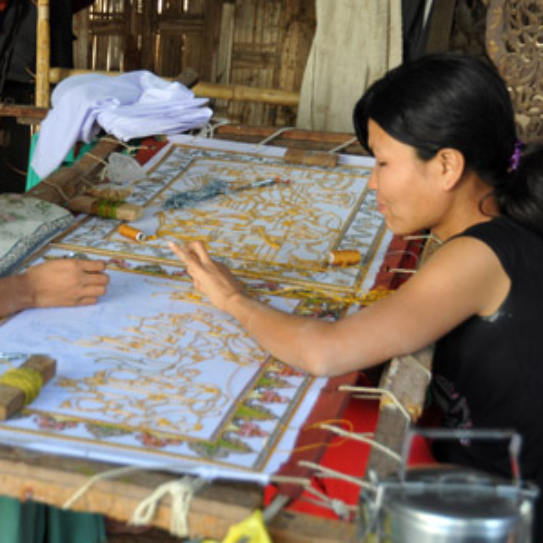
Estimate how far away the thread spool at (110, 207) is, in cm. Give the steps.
Opposite edges: (68, 202), (143, 215)
Real span ≈ 22.7 cm
Apparent span = √((143 - 68)² + (215 - 202)²) = 76 px
Focal length ≈ 1030 px
Depth = focal length · real span / apparent span = 1030 · 22.7 / 76 = 307.6 cm
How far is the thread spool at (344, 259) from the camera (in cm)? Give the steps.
Opposite edges: (327, 259), (361, 258)
Real span ≈ 9.3 cm
Apparent span = √((361 - 327)² + (259 - 258)²) = 34 px
Depth = focal length · real span / apparent span = 1030 · 9.3 / 34 = 281.7 cm
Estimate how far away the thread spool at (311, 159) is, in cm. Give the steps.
Opposite edges: (284, 155), (338, 160)
Real span ≈ 19.9 cm
Apparent span = √((338 - 284)² + (160 - 155)²) = 54 px
Depth = focal length · real span / apparent span = 1030 · 19.9 / 54 = 379.6 cm
